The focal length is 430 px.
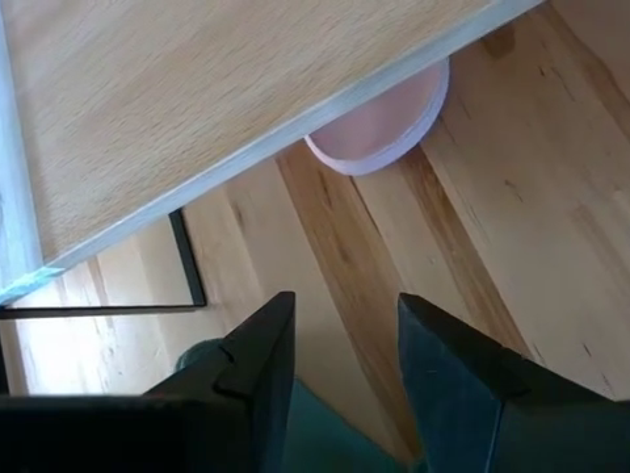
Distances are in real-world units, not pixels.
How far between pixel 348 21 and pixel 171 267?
0.820 feet

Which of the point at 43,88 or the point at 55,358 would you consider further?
the point at 55,358

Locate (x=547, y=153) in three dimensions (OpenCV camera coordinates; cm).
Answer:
(12.5, -4.5, 22.7)

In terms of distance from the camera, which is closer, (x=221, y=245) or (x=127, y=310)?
(x=127, y=310)

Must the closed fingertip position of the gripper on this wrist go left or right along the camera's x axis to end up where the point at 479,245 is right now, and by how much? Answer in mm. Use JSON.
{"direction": "right", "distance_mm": 82}

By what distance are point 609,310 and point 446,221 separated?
91mm

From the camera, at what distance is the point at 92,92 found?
163 millimetres

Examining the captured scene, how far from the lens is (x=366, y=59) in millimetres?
119

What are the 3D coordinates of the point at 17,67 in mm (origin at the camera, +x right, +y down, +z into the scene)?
(-130, -74, 184)

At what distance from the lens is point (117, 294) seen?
0.345 metres

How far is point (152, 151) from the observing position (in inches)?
5.80

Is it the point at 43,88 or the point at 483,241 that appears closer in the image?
the point at 43,88

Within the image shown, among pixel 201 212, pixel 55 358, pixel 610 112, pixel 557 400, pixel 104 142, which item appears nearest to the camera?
pixel 557 400

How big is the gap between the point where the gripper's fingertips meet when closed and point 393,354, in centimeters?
15.1

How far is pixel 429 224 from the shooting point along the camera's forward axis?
24.9cm

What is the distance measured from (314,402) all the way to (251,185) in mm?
152

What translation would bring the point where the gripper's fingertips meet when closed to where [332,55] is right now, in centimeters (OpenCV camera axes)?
(-0.5, -7.2, 1.4)

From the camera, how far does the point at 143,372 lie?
324 mm

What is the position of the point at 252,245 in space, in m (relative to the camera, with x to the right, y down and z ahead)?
(-0.044, 0.006, 0.297)

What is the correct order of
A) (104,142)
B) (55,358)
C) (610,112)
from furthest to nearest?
(55,358) → (610,112) → (104,142)

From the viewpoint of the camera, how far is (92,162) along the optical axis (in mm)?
159

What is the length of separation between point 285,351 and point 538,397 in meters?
0.046

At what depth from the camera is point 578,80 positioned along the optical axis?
0.226 m

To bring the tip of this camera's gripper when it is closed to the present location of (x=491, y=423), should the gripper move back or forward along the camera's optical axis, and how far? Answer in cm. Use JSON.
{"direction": "back", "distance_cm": 4.9}

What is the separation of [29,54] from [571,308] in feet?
0.918

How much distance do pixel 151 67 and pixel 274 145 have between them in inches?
2.30

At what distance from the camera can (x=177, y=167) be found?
14.2 cm
